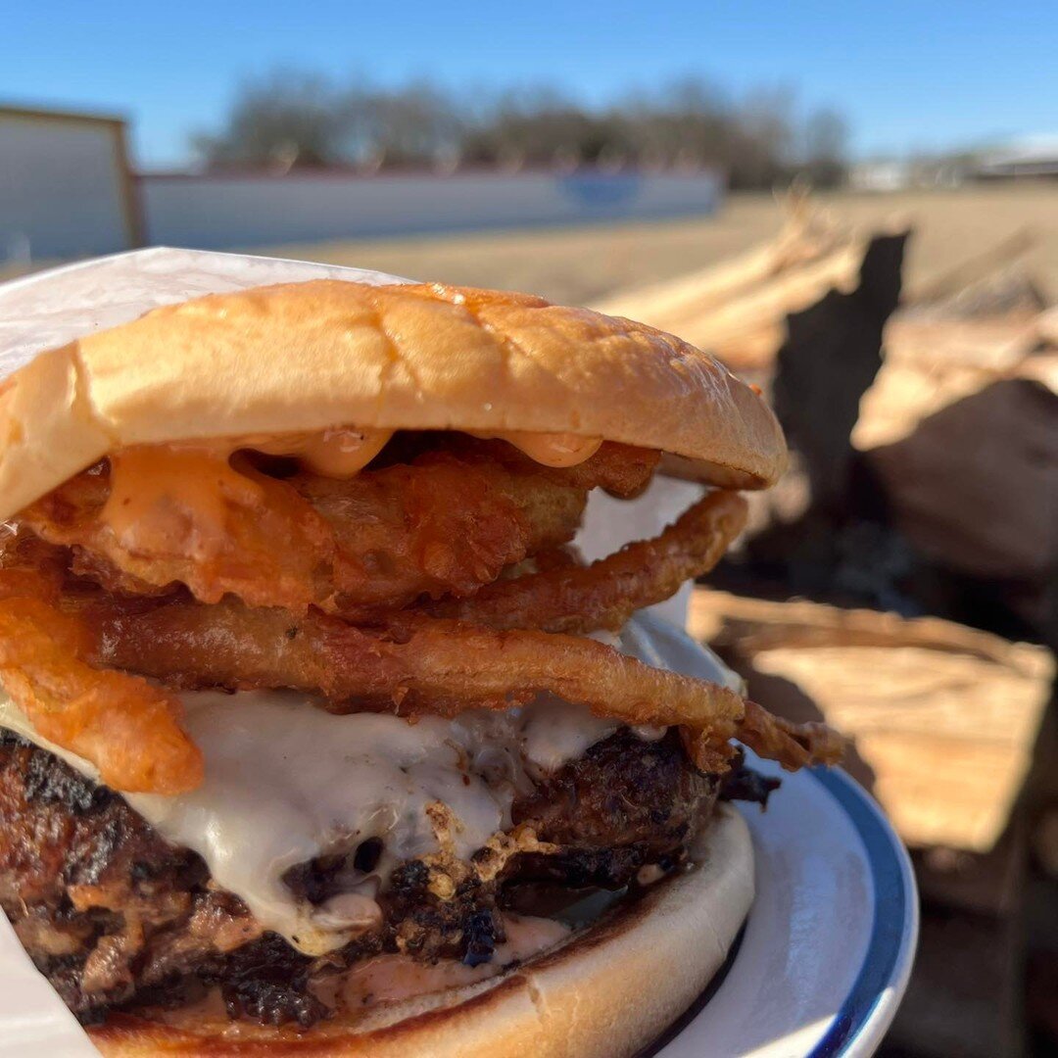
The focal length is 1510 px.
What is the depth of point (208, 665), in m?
0.194
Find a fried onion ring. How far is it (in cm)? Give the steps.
Position in the image: (415, 669)
Edges: (88, 621), (765, 722)
Size in the image = √((765 - 88)² + (722 - 621)²) = 684 px
Real size ≈ 8.8 cm
Depth = focal length × real size / size in the image = 1510 × 8.8 / 684 = 19.4 cm
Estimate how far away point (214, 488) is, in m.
0.182
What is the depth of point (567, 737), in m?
0.199
